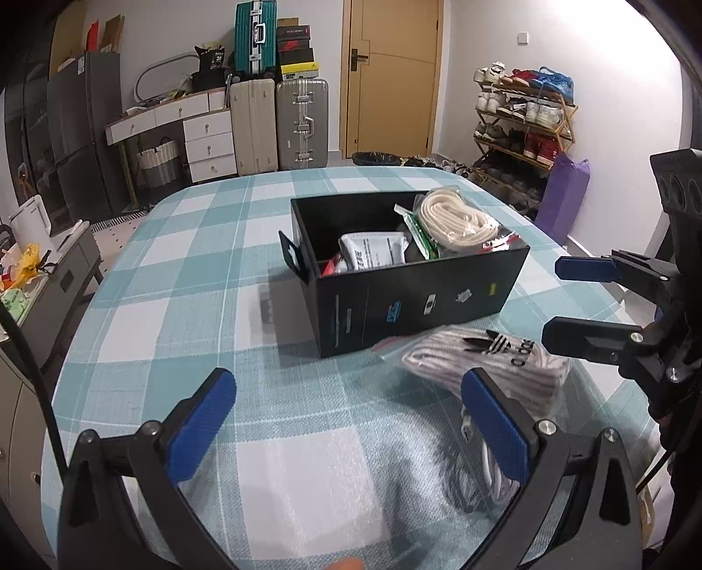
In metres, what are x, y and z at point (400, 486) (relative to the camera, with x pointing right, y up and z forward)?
(0.029, -0.111, 0.122)

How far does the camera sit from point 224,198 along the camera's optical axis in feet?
1.371

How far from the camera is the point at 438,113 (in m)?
2.070

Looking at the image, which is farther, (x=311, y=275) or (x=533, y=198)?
(x=533, y=198)

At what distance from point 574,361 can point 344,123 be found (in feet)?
7.825

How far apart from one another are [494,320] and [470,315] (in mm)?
33

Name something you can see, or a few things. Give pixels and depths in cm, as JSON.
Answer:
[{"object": "checked bench", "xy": [176, 280], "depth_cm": 24.8}, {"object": "black box", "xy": [421, 298], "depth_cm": 17.8}]

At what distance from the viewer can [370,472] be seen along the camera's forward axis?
12.9cm

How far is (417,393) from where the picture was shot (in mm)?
170

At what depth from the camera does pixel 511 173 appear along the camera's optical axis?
1.333 meters

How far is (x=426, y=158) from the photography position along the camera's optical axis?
2.004 meters

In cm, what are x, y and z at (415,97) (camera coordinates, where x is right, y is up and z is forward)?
(60.4, 177.2, 194.9)

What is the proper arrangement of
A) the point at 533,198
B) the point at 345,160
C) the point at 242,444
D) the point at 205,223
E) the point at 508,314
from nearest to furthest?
the point at 242,444 < the point at 508,314 < the point at 205,223 < the point at 533,198 < the point at 345,160

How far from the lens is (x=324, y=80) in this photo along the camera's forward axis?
1.362m

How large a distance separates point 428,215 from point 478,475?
0.214 m

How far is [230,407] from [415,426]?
112 mm

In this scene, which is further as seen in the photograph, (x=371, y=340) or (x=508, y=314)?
(x=508, y=314)

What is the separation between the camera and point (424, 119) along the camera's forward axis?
211.6 centimetres
